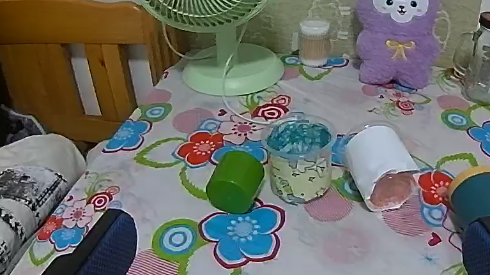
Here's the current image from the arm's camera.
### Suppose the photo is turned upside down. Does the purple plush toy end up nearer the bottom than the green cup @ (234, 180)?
yes

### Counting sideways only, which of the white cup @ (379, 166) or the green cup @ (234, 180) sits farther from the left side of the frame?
the white cup

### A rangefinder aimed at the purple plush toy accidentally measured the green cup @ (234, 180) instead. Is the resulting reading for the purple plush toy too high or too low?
too low

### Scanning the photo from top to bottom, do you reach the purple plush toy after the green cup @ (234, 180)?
no

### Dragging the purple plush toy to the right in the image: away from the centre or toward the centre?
away from the centre

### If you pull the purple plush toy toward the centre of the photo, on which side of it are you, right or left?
left

